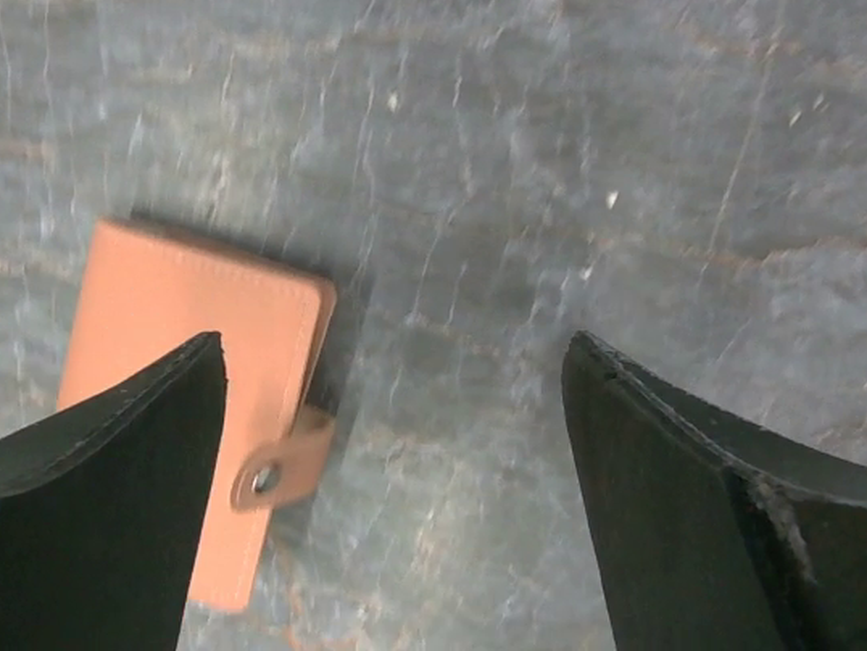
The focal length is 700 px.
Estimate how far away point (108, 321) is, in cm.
21.0
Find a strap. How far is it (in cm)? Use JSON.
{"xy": [282, 466], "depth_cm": 20.2}
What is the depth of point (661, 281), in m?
0.212
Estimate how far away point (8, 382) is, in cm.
23.5
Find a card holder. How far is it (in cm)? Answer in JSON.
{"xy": [174, 287], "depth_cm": 20.5}
